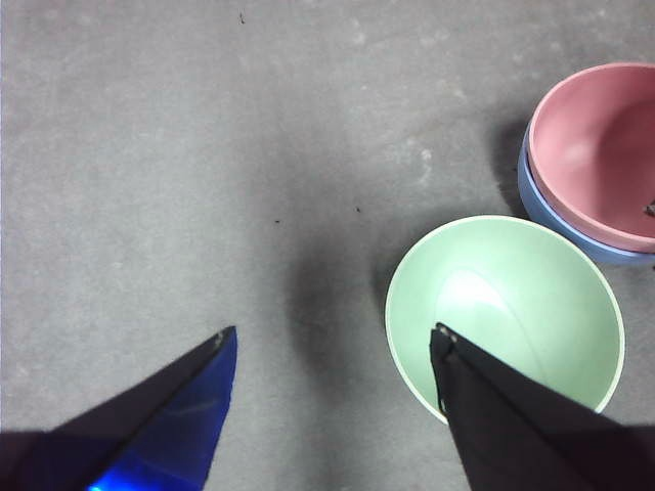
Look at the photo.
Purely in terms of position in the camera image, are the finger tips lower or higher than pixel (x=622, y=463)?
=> Higher.
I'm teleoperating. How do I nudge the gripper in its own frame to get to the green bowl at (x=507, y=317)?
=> Right by 13.4 centimetres, then down by 10.8 centimetres, then forward by 20.6 centimetres.
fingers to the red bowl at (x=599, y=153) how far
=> Roughly 37.4 centimetres.
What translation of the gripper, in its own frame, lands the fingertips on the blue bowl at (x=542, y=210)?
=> Right by 15.3 centimetres, then down by 2.4 centimetres, then forward by 21.6 centimetres.
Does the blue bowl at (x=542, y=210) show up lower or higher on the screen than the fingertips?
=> Higher.
